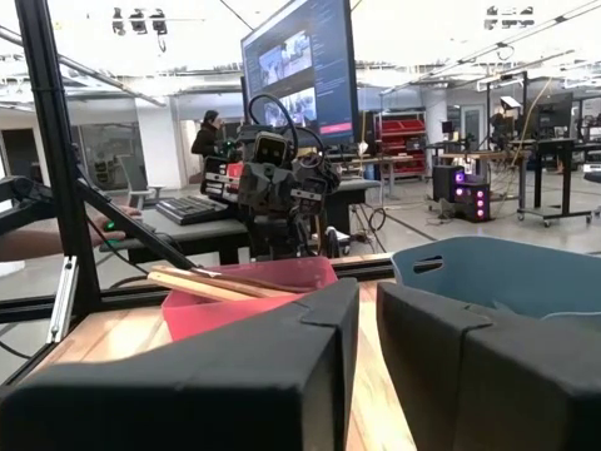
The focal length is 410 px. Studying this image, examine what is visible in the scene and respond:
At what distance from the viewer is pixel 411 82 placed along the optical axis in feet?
17.19

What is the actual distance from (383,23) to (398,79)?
0.71m

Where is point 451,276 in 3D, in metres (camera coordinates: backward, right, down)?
(-0.596, 0.228, 0.077)

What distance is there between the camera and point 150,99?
5.03 m

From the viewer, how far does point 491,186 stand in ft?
17.52

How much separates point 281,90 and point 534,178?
4.92 metres

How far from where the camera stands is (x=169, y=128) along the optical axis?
5.13 metres

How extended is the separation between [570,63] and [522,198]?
1855 millimetres

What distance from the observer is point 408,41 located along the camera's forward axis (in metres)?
5.10

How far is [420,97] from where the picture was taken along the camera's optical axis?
5.34 m

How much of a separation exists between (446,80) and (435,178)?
4.236 ft

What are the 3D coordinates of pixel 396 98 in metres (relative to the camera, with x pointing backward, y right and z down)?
(-5.348, 1.289, -1.700)

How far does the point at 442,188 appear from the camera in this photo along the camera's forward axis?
17.635 ft

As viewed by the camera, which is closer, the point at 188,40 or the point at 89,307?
the point at 89,307

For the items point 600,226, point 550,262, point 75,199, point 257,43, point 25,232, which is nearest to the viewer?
point 550,262

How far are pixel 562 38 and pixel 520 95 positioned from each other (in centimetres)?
83.8

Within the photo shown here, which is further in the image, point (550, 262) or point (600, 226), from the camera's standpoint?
point (600, 226)

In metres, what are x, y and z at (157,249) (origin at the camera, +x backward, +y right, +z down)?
(-0.750, -0.254, 0.044)

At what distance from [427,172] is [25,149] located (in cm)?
500.1

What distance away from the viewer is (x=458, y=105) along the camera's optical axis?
532.6 centimetres

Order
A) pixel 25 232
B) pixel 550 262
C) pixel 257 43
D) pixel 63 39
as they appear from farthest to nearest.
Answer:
1. pixel 63 39
2. pixel 257 43
3. pixel 25 232
4. pixel 550 262

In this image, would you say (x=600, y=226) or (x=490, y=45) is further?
(x=490, y=45)

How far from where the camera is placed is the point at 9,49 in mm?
4395
